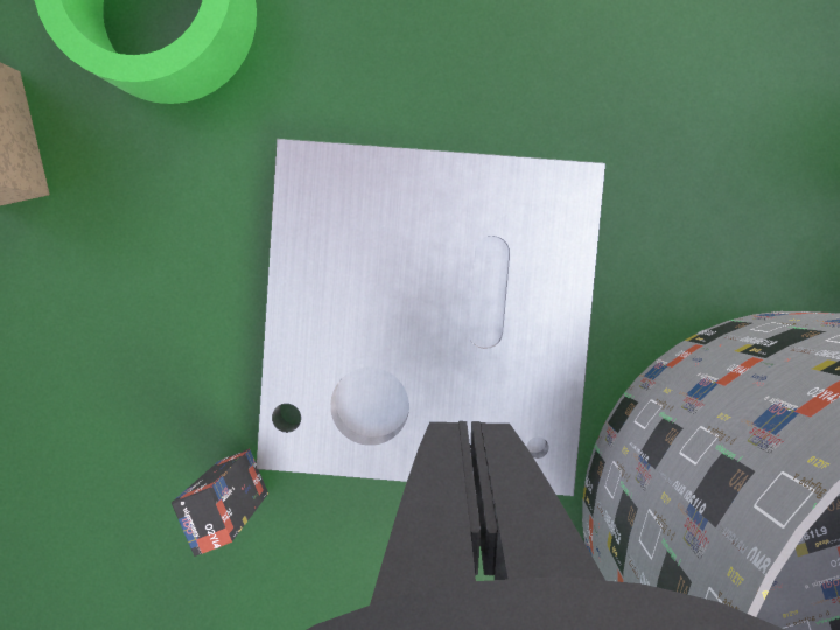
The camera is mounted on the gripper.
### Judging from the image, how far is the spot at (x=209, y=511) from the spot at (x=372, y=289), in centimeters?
14

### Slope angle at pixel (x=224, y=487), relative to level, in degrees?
90

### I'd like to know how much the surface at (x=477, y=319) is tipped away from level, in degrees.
0

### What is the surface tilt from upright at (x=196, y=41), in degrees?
90

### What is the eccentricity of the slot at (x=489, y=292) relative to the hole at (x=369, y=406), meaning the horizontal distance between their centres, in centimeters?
9

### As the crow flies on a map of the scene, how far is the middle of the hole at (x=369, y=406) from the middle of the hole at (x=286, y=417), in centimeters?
5

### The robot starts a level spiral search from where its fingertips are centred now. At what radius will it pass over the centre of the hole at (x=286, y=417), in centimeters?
11

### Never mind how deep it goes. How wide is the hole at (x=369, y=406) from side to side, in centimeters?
4

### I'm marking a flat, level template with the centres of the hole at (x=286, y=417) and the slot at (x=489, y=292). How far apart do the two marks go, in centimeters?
13

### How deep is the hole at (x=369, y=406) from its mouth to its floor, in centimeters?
2

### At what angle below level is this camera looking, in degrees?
86

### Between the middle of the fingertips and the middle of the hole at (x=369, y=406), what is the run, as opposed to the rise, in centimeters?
6

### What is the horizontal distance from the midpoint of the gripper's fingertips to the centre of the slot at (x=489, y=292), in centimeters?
3

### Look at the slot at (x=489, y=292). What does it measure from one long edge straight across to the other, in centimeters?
2

